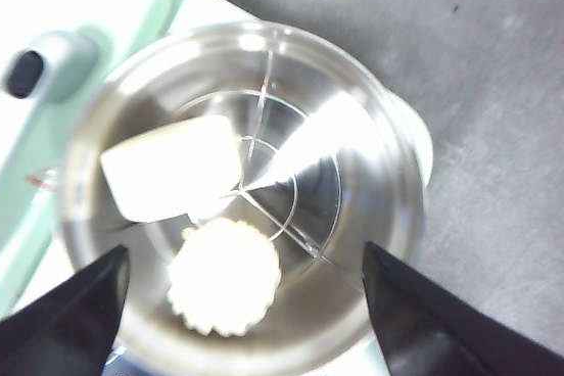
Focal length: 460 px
In the camera image, is it false that the steamer isn't on the smooth block bun seen at (x=172, y=167)'s left? Answer: no
If a tool must reach the steamer from the side facing the smooth block bun seen at (x=172, y=167), is that left or right, from the camera's view? Answer: left
Rotating the picture 90 degrees counterclockwise, which would sit farther right, the steamer or the ridged shell-shaped bun seen at (x=222, y=276)? Answer: the ridged shell-shaped bun
